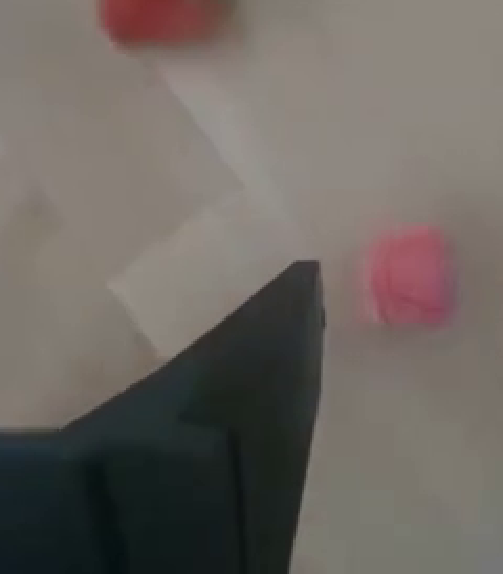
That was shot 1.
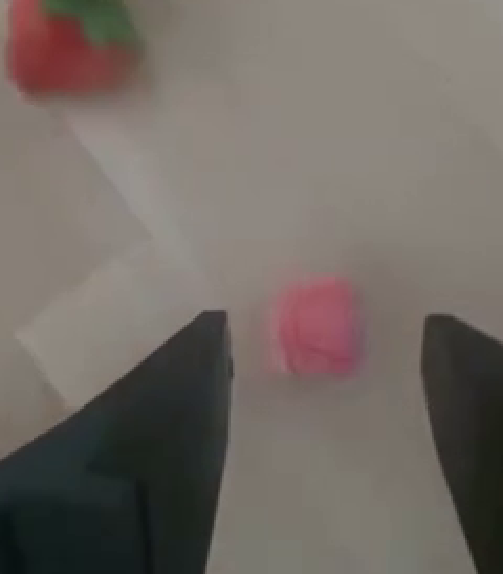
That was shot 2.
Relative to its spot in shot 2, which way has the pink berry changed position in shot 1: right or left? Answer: Right.
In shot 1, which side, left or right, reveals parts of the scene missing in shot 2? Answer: Left.
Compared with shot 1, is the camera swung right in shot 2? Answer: Yes.
